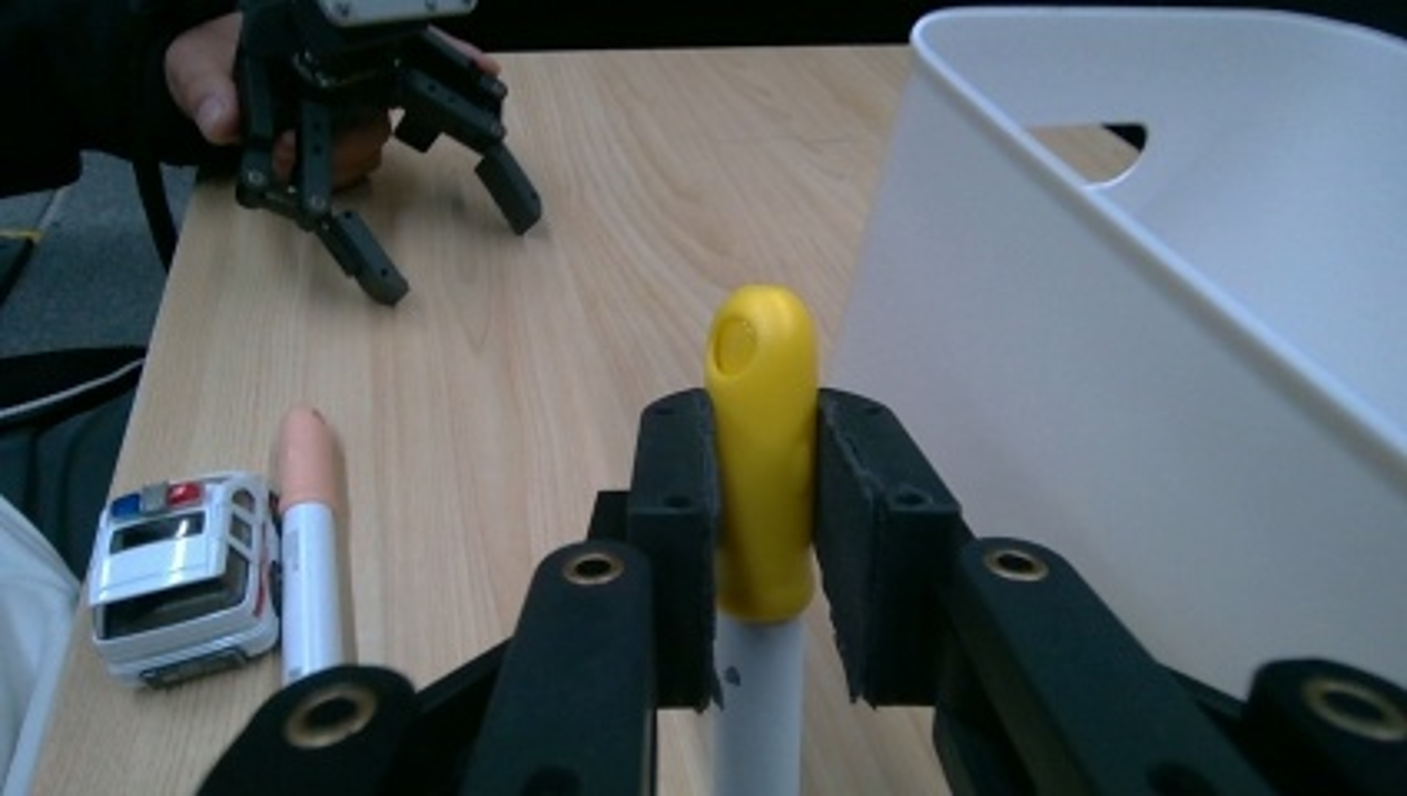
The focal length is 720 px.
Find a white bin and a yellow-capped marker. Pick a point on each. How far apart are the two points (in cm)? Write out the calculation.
White bin: at (1126, 339), depth ≈ 13.4 cm
Yellow-capped marker: at (758, 363), depth ≈ 9.6 cm
Gap in the image plane ≈ 7.2 cm
Depth gap = 13.4 - 9.6 = 3.8 cm
Distance = √(gap in the image plane² + depth gap²) = √(7.2² + 3.8²) = 8.1 cm
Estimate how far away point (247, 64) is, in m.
0.282
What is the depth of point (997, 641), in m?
0.061
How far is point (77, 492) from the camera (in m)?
0.300
